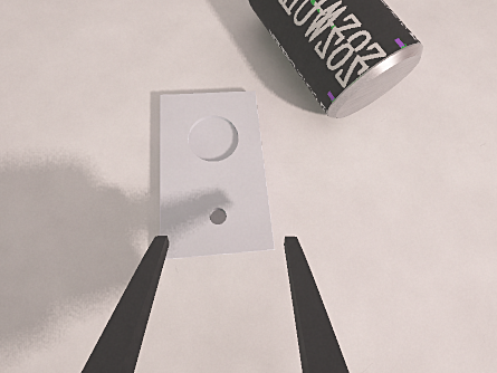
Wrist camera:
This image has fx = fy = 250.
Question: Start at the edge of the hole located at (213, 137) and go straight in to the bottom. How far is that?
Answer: About 0.4 cm.

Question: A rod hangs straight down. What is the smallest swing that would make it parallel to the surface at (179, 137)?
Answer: About 90°.

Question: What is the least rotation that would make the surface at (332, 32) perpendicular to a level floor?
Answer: About 47°.

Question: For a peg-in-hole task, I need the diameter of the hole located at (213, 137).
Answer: About 3.6 cm.

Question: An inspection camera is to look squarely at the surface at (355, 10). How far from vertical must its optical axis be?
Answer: About 14°.

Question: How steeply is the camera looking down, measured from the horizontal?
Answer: About 75°.

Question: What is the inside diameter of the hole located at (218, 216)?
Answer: About 1.1 cm.

